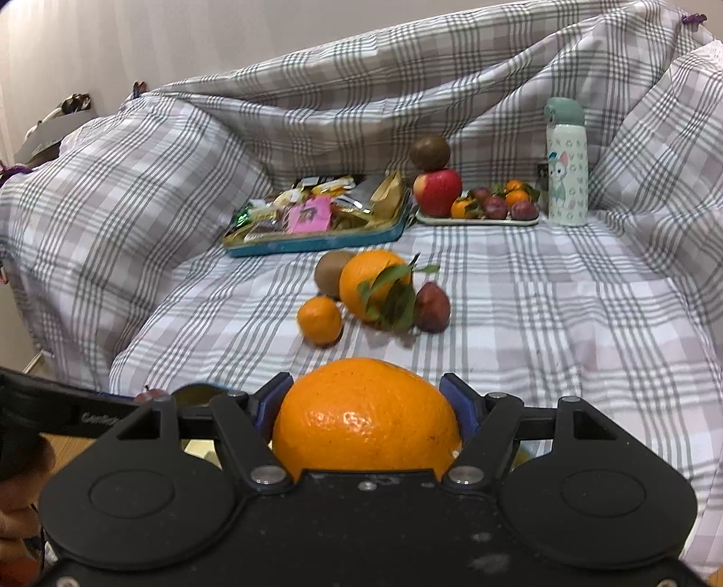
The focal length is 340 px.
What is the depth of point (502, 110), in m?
0.442
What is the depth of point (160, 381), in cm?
31.1
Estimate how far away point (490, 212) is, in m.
0.447
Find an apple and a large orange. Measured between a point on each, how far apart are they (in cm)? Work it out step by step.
Apple: at (435, 190), depth ~ 47.3 cm
Large orange: at (352, 414), depth ~ 9.4 cm
Difference across the image ~ 21.5 cm
Depth difference = 47.3 - 9.4 = 37.9 cm
Straight-line distance = sqrt(difference across the image**2 + depth difference**2) = sqrt(21.5**2 + 37.9**2) = 43.6 cm
